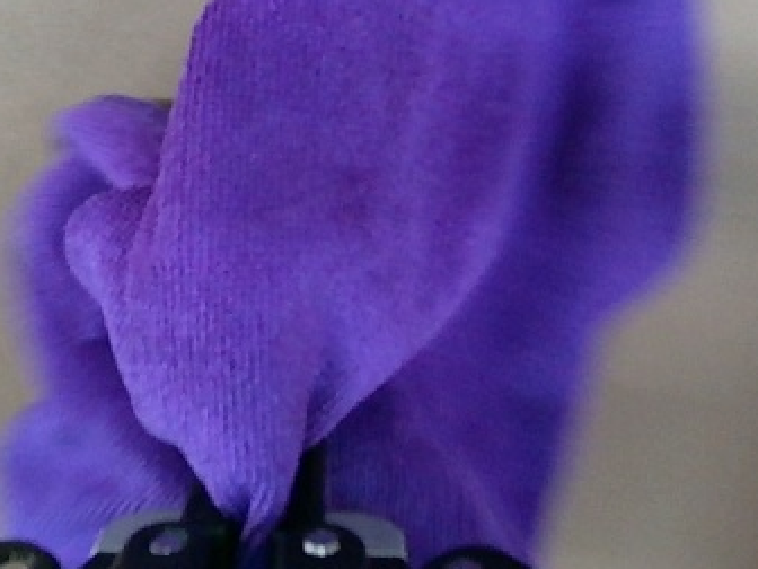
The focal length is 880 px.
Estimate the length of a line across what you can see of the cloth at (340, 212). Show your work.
Actual size ~ 12.3 cm
Endpoints: (89, 103), (598, 325)
Size in pixels = sqrt((598 - 89)**2 + (325 - 103)**2) = 555 px
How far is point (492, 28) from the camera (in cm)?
17.2
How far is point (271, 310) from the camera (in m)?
0.15
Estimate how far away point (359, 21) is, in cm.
16.5
